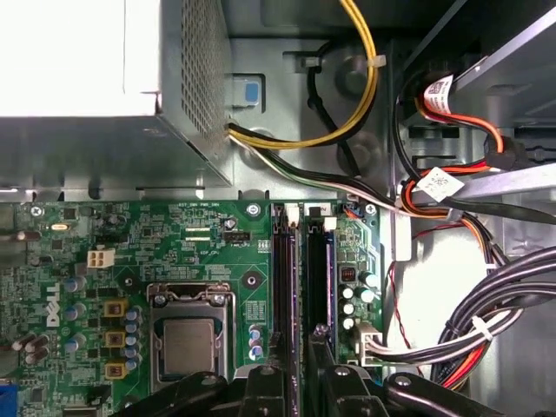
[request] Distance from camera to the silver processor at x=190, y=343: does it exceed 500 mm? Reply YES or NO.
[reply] NO
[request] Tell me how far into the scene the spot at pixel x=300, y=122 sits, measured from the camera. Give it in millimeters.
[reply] Around 226 mm.
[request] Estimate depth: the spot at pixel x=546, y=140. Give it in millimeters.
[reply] It's about 224 mm away.
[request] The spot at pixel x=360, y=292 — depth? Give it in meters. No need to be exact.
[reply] Approximately 0.21 m.
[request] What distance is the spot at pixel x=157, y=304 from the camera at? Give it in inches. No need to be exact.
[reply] Around 8 in.
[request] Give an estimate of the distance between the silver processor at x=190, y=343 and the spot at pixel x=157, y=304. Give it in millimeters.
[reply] Somewhere around 31 mm.
